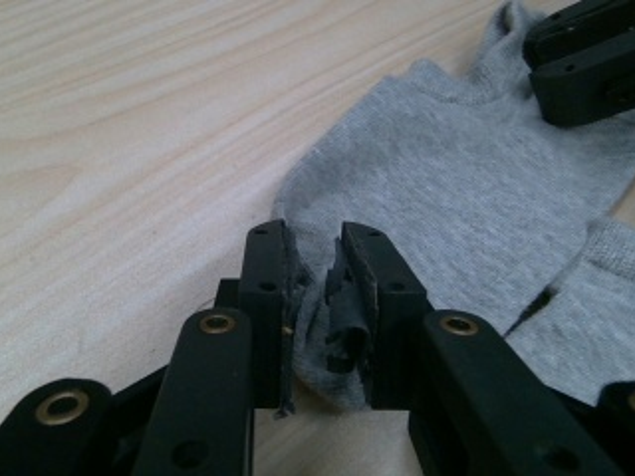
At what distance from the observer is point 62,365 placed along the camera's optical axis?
9.8 cm

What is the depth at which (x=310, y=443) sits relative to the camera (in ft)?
0.327

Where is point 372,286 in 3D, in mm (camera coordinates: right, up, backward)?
(9, -9, -77)

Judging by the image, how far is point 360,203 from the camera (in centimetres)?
12.2

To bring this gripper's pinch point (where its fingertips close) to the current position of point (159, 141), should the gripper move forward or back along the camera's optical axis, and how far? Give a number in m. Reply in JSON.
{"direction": "forward", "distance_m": 0.019}

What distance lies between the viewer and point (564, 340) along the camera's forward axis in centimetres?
10.3

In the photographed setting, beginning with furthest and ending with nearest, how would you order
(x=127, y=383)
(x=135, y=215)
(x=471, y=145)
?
(x=471, y=145) > (x=135, y=215) > (x=127, y=383)

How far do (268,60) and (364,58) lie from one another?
0.121 feet

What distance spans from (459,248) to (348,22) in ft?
0.365

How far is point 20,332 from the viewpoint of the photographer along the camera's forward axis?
0.326 feet

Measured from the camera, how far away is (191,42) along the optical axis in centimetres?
15.7

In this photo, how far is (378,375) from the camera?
74mm

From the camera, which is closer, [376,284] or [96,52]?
[376,284]

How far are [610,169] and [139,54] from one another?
0.550ft

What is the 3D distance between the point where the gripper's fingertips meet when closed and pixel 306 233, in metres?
0.010

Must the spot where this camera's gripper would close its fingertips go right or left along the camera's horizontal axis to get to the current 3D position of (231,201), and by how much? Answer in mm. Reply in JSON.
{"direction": "left", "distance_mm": 25}

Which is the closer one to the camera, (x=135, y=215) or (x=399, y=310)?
(x=399, y=310)

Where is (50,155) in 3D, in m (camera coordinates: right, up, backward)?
(-0.081, 0.025, -0.124)

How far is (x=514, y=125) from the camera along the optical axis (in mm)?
152

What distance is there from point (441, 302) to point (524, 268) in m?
0.025

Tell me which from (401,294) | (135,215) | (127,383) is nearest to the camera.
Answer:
(401,294)

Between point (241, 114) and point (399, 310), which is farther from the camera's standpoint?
point (241, 114)

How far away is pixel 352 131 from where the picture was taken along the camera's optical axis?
12.6 cm

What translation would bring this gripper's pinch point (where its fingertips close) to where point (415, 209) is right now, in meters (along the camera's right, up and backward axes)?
(0.028, 0.016, -0.010)

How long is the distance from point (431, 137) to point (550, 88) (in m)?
0.044

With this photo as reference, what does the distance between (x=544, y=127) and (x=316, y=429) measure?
124 millimetres

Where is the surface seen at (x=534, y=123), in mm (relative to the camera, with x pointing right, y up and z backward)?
(73, 39, -153)
